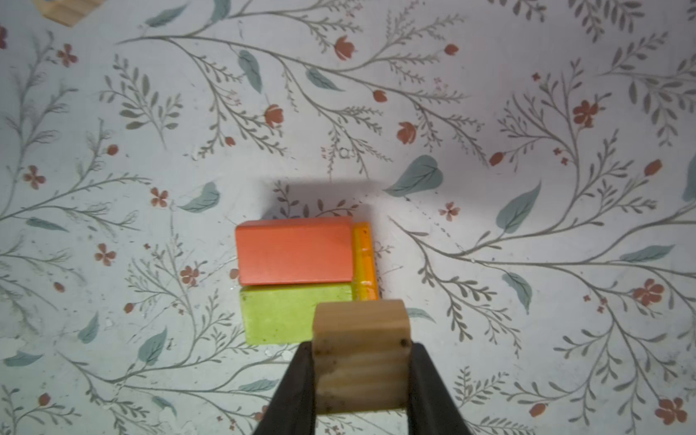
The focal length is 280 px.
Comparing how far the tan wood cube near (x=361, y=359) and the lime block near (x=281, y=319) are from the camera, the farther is the lime block.
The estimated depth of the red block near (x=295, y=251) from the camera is 5.7 inches.
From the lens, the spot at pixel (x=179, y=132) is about 6.7 inches away.
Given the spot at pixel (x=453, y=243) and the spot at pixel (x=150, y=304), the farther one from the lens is the spot at pixel (x=150, y=304).
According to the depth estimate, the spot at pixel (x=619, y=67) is 5.3 inches from the camera.
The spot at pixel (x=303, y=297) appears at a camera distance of 5.9 inches.
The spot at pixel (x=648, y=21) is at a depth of 5.1 inches.
